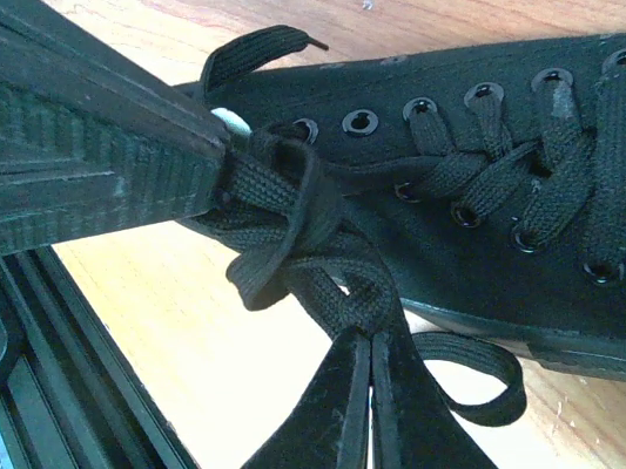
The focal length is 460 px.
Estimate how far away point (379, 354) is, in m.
0.078
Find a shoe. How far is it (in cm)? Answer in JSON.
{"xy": [542, 190], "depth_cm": 10.5}
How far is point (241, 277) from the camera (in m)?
0.104
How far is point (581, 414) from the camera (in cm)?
12.9
